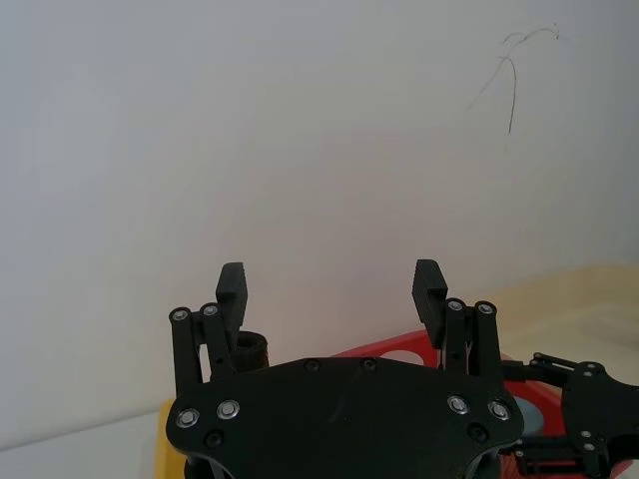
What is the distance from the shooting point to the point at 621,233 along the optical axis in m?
0.694

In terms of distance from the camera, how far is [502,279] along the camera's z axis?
64.3 cm

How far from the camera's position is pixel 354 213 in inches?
20.93

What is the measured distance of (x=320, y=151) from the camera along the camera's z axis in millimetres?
476

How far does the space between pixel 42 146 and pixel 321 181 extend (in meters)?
0.299

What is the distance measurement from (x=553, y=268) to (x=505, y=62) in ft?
1.170

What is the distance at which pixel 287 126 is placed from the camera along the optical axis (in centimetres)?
45.2

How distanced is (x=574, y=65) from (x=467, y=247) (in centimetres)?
30.0

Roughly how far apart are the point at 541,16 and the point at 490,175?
0.213m

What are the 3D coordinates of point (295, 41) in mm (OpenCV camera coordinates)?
(-26, -217, 424)

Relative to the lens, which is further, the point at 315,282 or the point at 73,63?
the point at 315,282

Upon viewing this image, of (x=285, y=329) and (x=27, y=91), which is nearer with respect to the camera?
(x=27, y=91)

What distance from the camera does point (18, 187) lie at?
1.286 feet

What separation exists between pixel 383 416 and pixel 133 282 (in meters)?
0.423

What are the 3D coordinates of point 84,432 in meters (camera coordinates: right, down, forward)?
(-0.281, 0.230, 0.467)

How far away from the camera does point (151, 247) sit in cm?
45.3

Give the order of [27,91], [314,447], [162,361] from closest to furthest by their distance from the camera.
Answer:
[314,447]
[27,91]
[162,361]

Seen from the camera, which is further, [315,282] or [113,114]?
[315,282]

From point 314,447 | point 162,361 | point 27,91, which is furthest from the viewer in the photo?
point 162,361

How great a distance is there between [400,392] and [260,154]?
385 mm

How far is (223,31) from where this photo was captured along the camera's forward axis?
400mm

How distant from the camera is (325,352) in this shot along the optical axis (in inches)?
22.41

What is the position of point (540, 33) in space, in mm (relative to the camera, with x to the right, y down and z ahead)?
(298, -279, 521)
